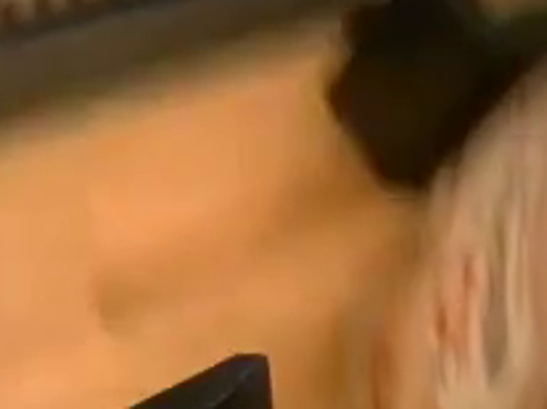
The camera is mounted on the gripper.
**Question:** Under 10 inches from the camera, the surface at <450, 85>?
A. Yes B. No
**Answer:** B

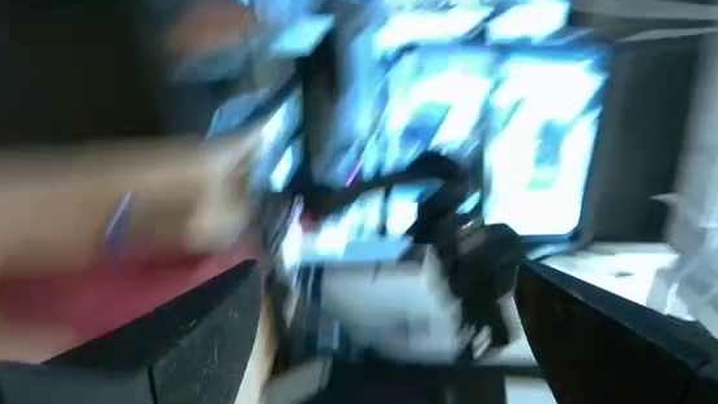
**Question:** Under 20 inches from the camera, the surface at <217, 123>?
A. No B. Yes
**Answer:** B

